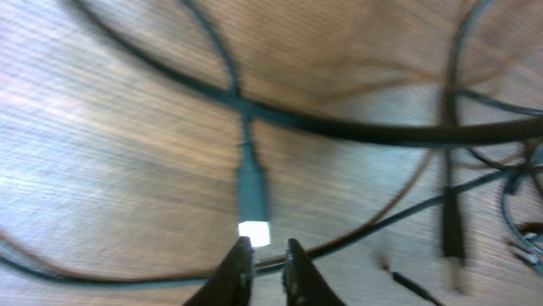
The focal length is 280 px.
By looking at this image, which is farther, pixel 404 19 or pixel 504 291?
pixel 504 291

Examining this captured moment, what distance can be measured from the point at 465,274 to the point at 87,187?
247 millimetres

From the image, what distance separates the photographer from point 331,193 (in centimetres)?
14.6

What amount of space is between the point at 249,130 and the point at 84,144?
67 mm

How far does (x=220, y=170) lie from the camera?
128 mm

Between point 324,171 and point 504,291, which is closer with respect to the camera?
point 324,171

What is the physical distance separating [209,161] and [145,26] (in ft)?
0.192

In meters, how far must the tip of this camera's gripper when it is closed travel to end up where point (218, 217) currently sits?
0.050

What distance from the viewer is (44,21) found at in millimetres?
93

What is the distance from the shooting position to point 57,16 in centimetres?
9.3

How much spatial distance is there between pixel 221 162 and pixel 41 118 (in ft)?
0.232

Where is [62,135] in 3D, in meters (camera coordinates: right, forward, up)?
(-0.083, 0.108, 0.007)

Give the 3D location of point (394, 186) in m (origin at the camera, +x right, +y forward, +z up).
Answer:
(0.068, 0.153, -0.018)

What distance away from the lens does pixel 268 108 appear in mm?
121

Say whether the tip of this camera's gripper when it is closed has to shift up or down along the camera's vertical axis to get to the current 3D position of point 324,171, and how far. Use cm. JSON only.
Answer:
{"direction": "up", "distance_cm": 2.5}

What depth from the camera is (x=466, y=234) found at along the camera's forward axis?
0.182 m

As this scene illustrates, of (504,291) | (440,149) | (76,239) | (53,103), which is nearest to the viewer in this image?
(53,103)

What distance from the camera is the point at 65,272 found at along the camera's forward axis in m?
0.132

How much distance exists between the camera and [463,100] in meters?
0.141

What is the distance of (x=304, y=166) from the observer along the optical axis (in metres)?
0.136

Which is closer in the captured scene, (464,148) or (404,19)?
(404,19)

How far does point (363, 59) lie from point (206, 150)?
80 mm

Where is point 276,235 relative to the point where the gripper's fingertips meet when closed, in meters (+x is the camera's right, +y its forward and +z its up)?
(0.003, 0.054, -0.011)

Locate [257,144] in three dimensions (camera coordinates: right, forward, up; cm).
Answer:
(-0.7, 12.7, 0.5)

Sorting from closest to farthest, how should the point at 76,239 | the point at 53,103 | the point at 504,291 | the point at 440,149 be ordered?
the point at 53,103, the point at 76,239, the point at 440,149, the point at 504,291

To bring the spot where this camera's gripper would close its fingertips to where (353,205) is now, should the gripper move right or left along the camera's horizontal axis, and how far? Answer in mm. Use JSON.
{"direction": "right", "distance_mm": 46}

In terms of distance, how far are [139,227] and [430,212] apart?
6.46 inches
